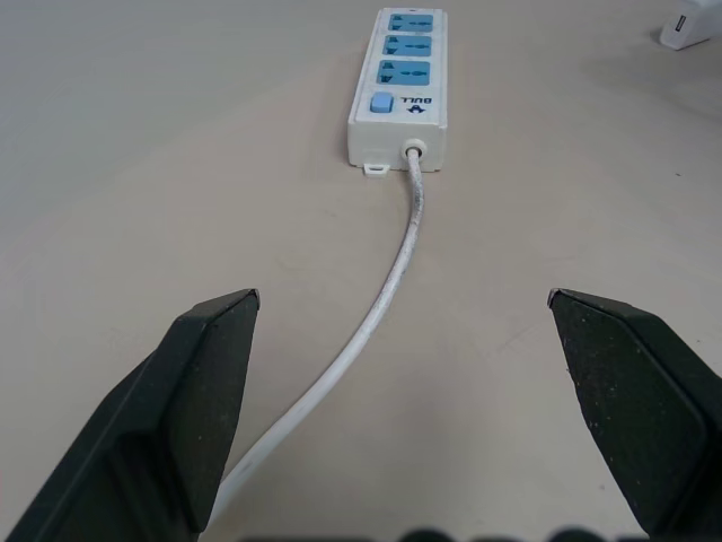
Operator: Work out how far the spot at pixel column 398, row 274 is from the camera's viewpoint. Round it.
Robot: 21 cm.
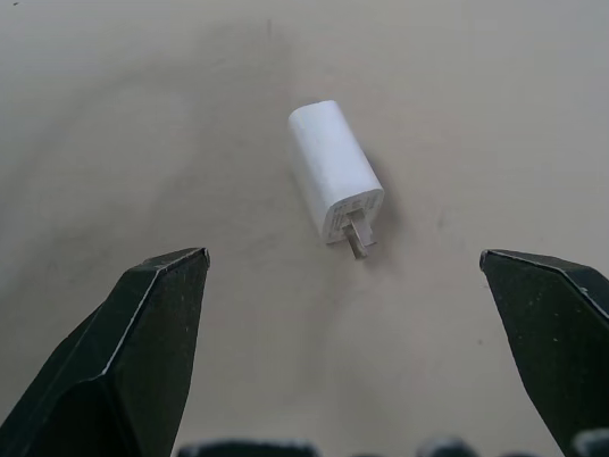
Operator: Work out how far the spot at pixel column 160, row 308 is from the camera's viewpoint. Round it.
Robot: 7 cm.
